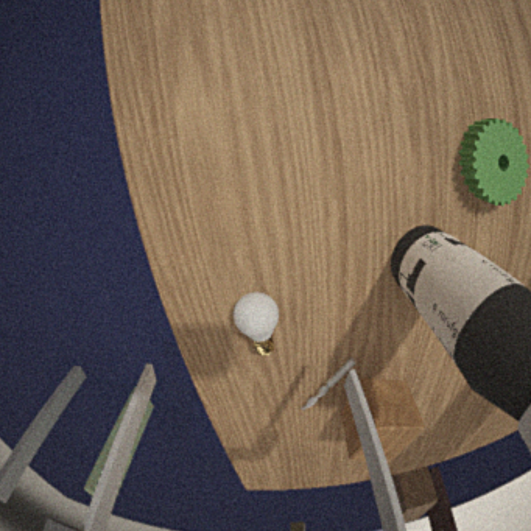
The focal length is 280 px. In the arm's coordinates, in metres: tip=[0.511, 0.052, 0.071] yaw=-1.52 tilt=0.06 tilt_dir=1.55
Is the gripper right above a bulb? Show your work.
Bulb: pixel (257, 320)
Going straight down, the gripper lands at: (255, 339)
Error right in the picture ≈ 0.002 m
Error up in the picture ≈ 0.018 m
Picture right, in the arm's axes = (cos(yaw), sin(yaw)) = (cos(-1.52), sin(-1.52)) = (0.051, -0.999)
Picture up, in the arm's axes = (-sin(yaw), cos(yaw)) = (0.999, 0.051)
Move = error right × picture right + error up × picture up = 0.002 × (0.051, -0.999) + 0.018 × (0.999, 0.051) = (0.018, -0.001) m
New position = tip + move = (0.511, 0.052) + (0.018, -0.001) = (0.529, 0.051) m
Length of the move = √(0.018² + (-0.001)²) = 0.018 m
Lined up (within 0.02 m)? 0.018 < 0.02, so yes
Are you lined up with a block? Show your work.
Block: pixel (386, 414)
Going straight down, the gripper lands at: (255, 339)
Error right in the picture ≈ 0.094 m
Error up in the picture ≈ -0.051 m
Picture right, in the arm's axes = (cos(yaw), sin(yaw)) = (cos(-1.52), sin(-1.52)) = (0.051, -0.999)
Picture up, in the arm's axes = (-sin(yaw), cos(yaw)) = (0.999, 0.051)
Move = error right × picture right + error up × picture up = 0.094 × (0.051, -0.999) + (-0.051) × (0.999, 0.051) = (-0.046, -0.097) m
New position = tip + move = (0.511, 0.052) + (-0.046, -0.097) = (0.465, -0.045) m
Length of the move = √((-0.046)² + (-0.097)²) = 0.107 m
Lined up (within 0.02 m)? 0.107 ≥ 0.02, so no
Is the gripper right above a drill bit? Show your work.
Drill bit: pixel (330, 382)
Going straight down, the gripper lands at: (255, 339)
Error right in the picture ≈ 0.057 m
Error up in the picture ≈ -0.050 m
Picture right, in the arm's axes = (cos(yaw), sin(yaw)) = (cos(-1.52), sin(-1.52)) = (0.051, -0.999)
Picture up, in the arm's axes = (-sin(yaw), cos(yaw)) = (0.999, 0.051)
Move = error right × picture right + error up × picture up = 0.057 × (0.051, -0.999) + (-0.050) × (0.999, 0.051) = (-0.047, -0.059) m
New position = tip + move = (0.511, 0.052) + (-0.047, -0.059) = (0.464, -0.007) m
Length of the move = √((-0.047)² + (-0.059)²) = 0.075 m
Lined up (within 0.02 m)? 0.075 ≥ 0.02, so no
